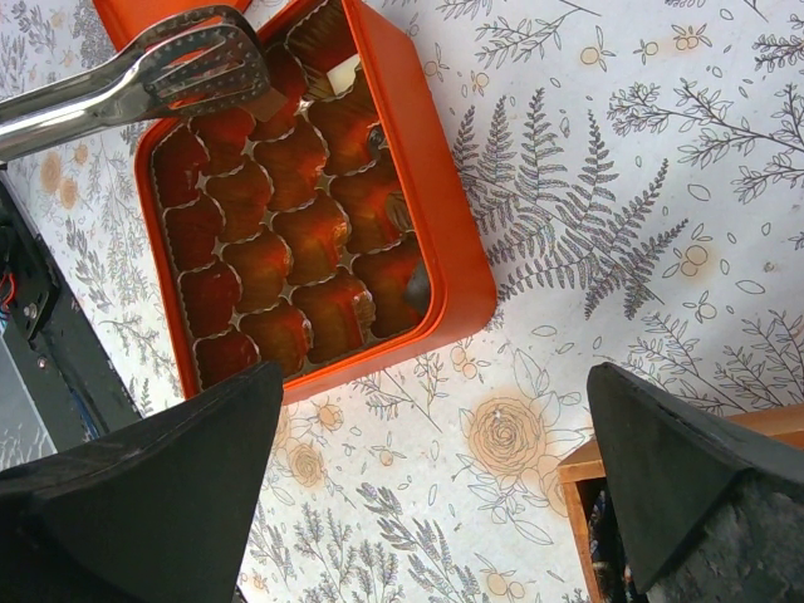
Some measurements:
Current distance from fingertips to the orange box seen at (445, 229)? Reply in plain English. From the end effector fingertips to the orange box seen at (445, 229) it is 11.8 cm.
